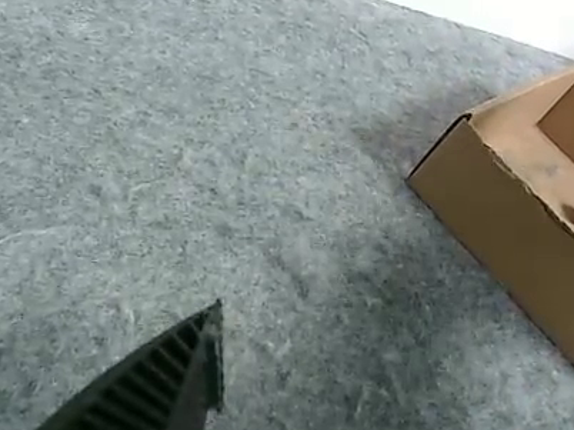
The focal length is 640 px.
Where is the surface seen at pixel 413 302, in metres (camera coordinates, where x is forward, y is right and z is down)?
(0.289, 0.056, 0.039)

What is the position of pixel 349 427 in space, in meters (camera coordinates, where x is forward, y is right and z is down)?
(0.235, 0.022, 0.077)

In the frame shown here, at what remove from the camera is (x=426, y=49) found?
0.441 m

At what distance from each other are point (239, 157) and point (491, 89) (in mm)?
231

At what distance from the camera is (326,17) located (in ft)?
1.331

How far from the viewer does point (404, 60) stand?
1.373 feet

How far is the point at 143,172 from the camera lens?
267mm

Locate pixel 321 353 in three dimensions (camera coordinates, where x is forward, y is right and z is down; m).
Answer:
(0.250, 0.014, 0.054)

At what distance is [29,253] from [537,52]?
445 mm

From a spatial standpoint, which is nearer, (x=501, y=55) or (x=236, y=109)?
(x=236, y=109)

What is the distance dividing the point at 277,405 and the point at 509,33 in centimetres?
39.4

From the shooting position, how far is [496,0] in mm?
484

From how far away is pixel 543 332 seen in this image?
12.45 inches

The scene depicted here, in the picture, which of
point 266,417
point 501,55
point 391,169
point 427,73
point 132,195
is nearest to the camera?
point 266,417

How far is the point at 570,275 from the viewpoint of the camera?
297 mm

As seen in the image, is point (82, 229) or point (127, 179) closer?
point (82, 229)

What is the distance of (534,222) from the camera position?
0.983 ft

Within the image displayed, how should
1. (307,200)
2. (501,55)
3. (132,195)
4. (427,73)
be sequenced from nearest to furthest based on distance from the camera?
(132,195) < (307,200) < (427,73) < (501,55)

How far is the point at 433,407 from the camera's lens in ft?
0.844

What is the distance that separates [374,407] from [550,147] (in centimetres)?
26.0

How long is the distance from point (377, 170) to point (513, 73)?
204 mm

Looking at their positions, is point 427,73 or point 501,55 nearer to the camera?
point 427,73
